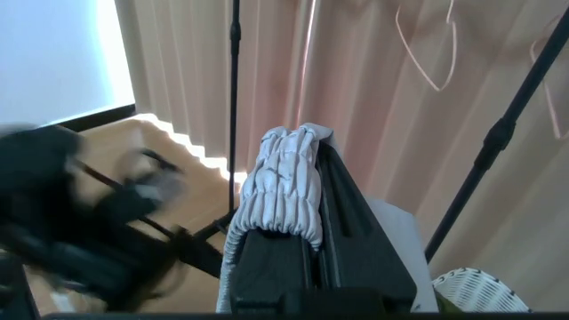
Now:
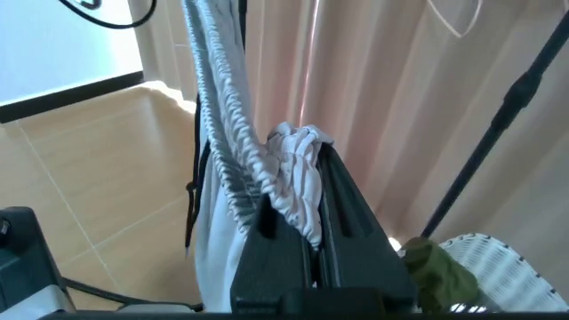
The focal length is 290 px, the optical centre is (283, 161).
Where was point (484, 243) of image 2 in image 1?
[475, 277]
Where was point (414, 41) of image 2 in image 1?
[399, 83]
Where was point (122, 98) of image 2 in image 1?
[114, 130]
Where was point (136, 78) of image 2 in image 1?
[128, 111]
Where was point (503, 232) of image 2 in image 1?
[493, 266]
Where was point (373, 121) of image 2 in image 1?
[363, 156]
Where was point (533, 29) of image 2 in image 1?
[506, 77]
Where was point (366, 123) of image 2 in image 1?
[356, 158]
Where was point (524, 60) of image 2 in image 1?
[500, 104]
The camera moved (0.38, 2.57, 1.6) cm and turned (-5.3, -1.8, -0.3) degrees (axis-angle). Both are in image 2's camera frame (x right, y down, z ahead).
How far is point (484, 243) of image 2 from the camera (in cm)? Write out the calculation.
Match in image 1: (475, 277)
Lens distortion: small
With the camera's turn undone = (475, 277) rotated by (5.3, 1.8, 0.3) degrees = (481, 250)
Parallax in y = 250 - 243 = 7 px, too small to triangulate
Depth ~ 66.7 cm
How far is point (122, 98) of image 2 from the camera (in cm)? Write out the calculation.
Match in image 1: (114, 130)
Lens distortion: small
With the camera's turn undone = (114, 130) rotated by (5.3, 1.8, 0.3) degrees = (124, 102)
Parallax in y = 102 - 98 = 4 px, too small to triangulate
Depth ~ 178.3 cm
